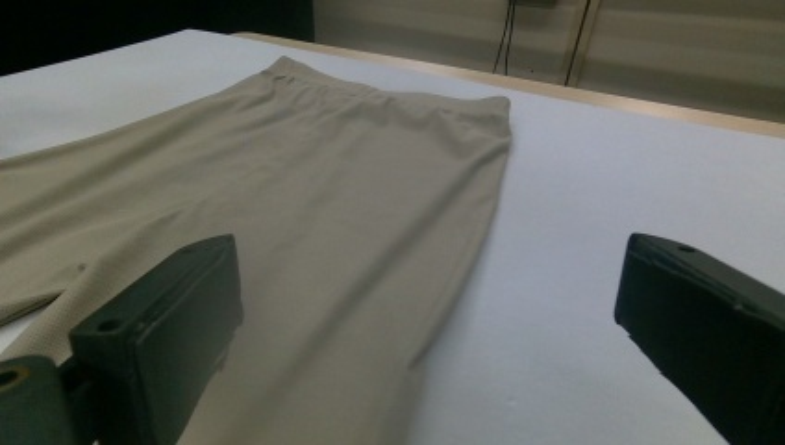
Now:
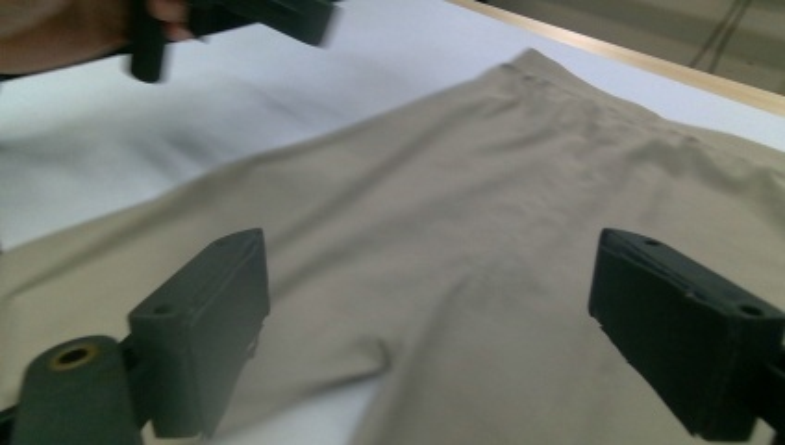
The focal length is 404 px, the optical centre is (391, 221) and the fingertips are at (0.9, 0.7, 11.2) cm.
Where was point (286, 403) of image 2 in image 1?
out of view
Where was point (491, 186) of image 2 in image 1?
[226, 154]
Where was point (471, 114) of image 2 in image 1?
[225, 109]
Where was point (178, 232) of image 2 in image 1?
out of view
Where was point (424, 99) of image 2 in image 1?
[186, 104]
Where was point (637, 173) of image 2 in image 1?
[349, 126]
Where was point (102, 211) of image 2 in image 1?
out of view
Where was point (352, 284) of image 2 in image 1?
[70, 236]
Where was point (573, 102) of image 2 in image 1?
[311, 89]
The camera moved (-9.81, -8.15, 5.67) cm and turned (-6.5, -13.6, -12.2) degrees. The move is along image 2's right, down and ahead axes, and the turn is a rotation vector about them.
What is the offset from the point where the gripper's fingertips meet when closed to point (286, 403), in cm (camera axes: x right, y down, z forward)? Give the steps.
Same point in image 1: out of view, so can't triangulate
Depth ≈ 16.4 cm
Right of the camera = (x − centre x) × depth / focal length = (286 − 391) × 16.4 / 404 = -4.3 cm
Down from the camera = (y − centre y) × depth / focal length = (403 − 221) × 16.4 / 404 = 7.4 cm
From the fingertips = (right, down, depth) − fingertips = (-4.3, 7.4, 16.4) − (0.9, 0.7, 11.2) = (-5.2, 6.7, 5.2) cm
Would closing now pinch that exact spot? no
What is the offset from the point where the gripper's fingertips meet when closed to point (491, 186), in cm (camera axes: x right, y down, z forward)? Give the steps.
Same point in image 1: (226, 154)
Lens distortion: small
Without the rotation = (226, 154) rotated by (6.5, 13.6, 12.2) degrees = (348, 89)
Disparity in x = 348 − 491 = -143 px
Pixels from centre = 348 − 391 = -43 px
Depth = (focal length × move right − pixels from centre × move ahead) / disparity = (404 × (-9.81) − (-43) × 5.67) / (-143) = (-3963.24 − (-243.81)) / (-143) = -3719.43 / (-143) = 26.0 cm
Right of the camera = (x − centre x) × depth / focal length = (491 − 391) × 26.0 / 404 = 6.4 cm
Down from the camera = (y − centre y) × depth / focal length = (186 − 221) × 26.0 / 404 = -2.3 cm
From the fingertips = (right, down, depth) − fingertips = (6.4, -2.3, 26.0) − (0.9, 0.7, 11.2) = (5.5, -3.0, 14.8) cm
Would closing now pinch that exact spot? no
